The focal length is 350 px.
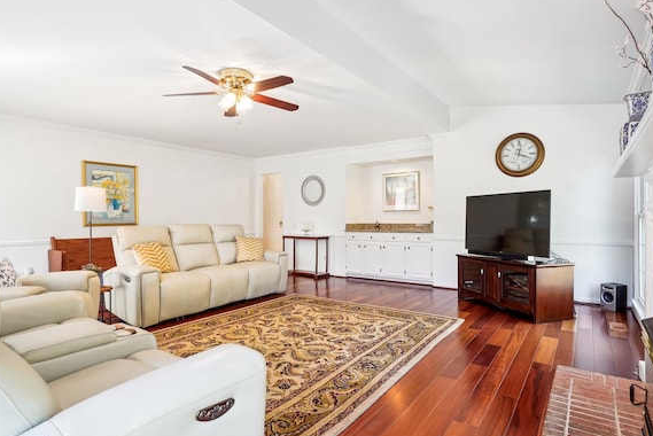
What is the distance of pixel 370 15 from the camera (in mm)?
2532

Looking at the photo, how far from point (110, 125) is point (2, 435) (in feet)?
15.2

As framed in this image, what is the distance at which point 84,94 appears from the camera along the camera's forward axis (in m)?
3.47

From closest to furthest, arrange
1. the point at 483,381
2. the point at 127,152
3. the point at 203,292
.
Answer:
the point at 483,381 → the point at 203,292 → the point at 127,152

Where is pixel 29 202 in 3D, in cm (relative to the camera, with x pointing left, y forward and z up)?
(362, 441, 19)

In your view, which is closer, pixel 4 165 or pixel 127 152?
pixel 4 165

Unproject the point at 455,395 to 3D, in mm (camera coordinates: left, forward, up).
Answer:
(-777, 2097, -1070)

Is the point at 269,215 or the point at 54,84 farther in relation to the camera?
the point at 269,215

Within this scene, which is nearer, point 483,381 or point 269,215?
point 483,381

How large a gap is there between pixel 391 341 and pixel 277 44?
247 centimetres

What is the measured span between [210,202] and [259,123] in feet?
8.15

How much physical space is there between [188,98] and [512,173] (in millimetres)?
3980

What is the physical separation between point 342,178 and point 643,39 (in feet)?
14.1

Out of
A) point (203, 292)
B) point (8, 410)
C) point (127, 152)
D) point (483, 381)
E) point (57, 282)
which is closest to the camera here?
point (8, 410)

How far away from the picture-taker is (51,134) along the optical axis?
15.0 ft

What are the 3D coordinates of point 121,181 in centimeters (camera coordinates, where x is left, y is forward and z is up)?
(298, 522, 52)

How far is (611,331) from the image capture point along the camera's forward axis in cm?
318

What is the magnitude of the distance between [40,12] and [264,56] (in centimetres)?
128

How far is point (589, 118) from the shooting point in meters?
4.11

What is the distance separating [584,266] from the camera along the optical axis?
164 inches

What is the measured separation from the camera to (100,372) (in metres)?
1.50

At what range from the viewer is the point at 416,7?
2338 millimetres

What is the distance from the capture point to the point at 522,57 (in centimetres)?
298
